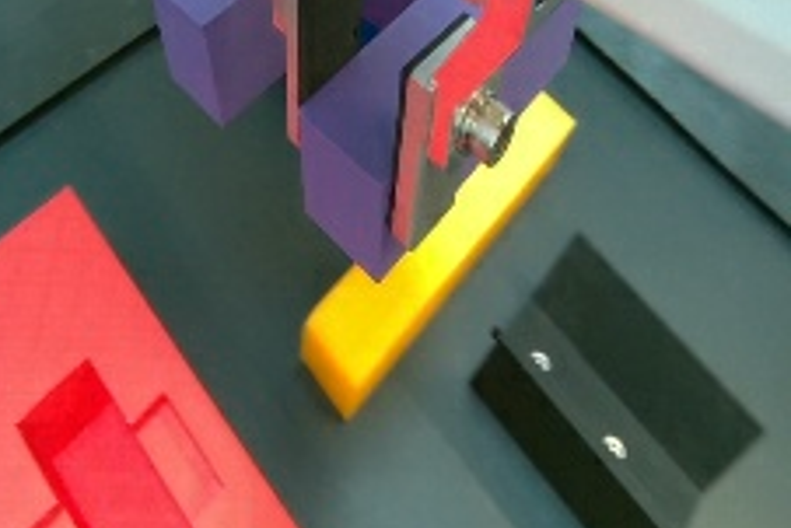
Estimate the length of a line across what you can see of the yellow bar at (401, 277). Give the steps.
True size ~ 19.9 cm
Edges: (319, 379), (547, 96)
Size in pixels = sqrt((547 - 319)**2 + (379 - 96)**2) = 363 px
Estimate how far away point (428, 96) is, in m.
0.116
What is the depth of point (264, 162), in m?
0.351
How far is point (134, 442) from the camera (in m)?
0.272
